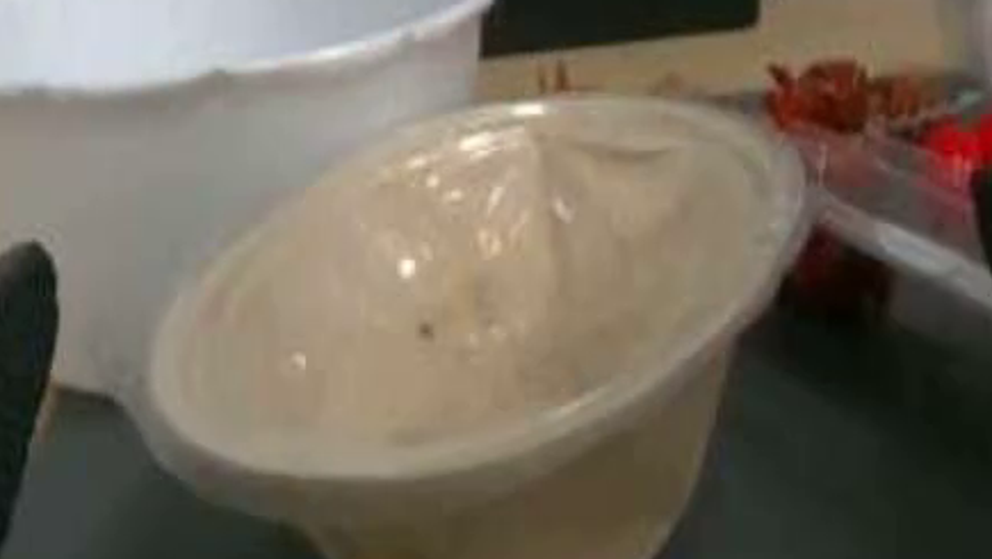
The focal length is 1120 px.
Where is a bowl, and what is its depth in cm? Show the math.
Location: (450, 368)
Edges: (318, 184), (697, 474)
Size in pixels = √((697 - 318)² + (474 - 184)²) = 477 px
True size ≈ 12.4 cm
Depth = focal length · true size / size in pixels = 1120 · 12.4 / 477 = 29.1 cm
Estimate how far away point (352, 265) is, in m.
0.316
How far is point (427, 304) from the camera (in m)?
0.325
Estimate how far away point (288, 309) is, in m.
0.290
